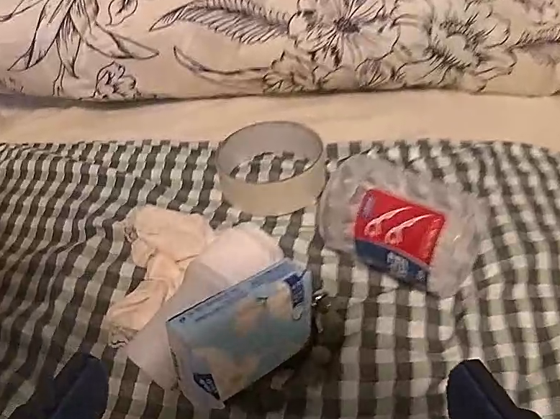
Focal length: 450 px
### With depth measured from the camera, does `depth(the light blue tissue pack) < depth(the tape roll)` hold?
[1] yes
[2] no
1

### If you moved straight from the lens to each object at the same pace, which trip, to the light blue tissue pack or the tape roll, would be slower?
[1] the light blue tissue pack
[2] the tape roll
2

